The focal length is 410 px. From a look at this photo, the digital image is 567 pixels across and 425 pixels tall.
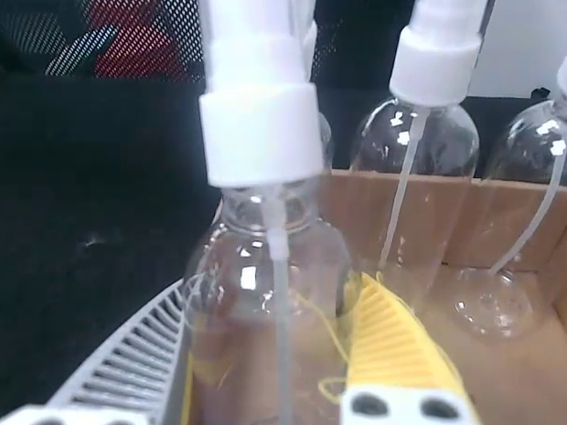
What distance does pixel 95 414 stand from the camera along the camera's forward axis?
0.07 metres

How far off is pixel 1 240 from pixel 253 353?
0.21 metres

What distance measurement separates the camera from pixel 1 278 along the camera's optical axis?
0.708ft

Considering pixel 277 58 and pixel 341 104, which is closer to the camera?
pixel 277 58

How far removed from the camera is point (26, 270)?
8.67 inches

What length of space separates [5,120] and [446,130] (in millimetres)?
362

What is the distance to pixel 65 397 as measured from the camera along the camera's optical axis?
0.245ft

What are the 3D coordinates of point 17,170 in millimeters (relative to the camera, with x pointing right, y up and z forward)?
(-187, 30, 289)

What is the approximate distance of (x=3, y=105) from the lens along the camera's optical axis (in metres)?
0.36

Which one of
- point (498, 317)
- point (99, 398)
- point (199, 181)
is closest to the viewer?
point (99, 398)

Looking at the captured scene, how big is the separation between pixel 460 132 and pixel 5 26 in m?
0.47

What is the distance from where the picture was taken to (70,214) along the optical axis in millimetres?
254

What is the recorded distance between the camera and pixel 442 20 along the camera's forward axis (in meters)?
0.10

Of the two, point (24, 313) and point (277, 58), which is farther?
point (24, 313)

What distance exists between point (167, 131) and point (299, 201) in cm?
26.1

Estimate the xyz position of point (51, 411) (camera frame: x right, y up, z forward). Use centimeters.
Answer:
(-3.9, -3.4, 7.0)

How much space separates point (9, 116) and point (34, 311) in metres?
0.23

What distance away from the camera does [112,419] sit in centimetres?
6.9

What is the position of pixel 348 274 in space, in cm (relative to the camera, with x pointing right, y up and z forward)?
(1.6, -1.5, 10.3)

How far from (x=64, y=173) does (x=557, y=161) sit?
284 millimetres

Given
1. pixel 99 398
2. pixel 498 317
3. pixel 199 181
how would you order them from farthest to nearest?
1. pixel 199 181
2. pixel 498 317
3. pixel 99 398

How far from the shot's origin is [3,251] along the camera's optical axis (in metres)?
0.23
